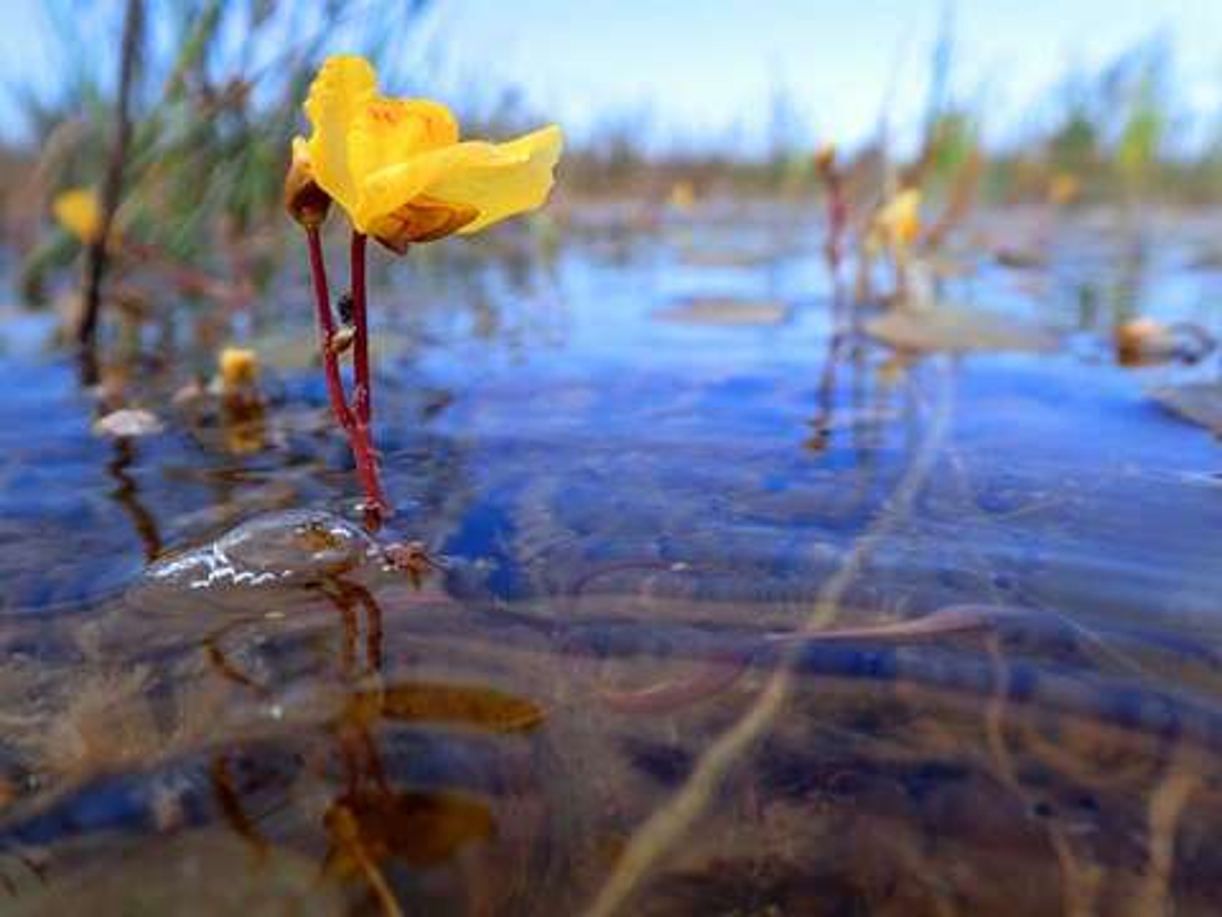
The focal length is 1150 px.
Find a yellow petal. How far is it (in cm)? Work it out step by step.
Position in the image: (467, 179)
Edge pixels: (362, 199), (558, 159)
Apparent size = √((558 - 362)² + (199 - 159)²) = 200 px
Real size ≈ 1.5 cm
Distance from the camera = focal length × real size / apparent size = 1150 × 1.5 / 200 = 8.6 cm
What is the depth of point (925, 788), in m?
0.071
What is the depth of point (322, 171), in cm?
8.3
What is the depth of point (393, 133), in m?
0.083
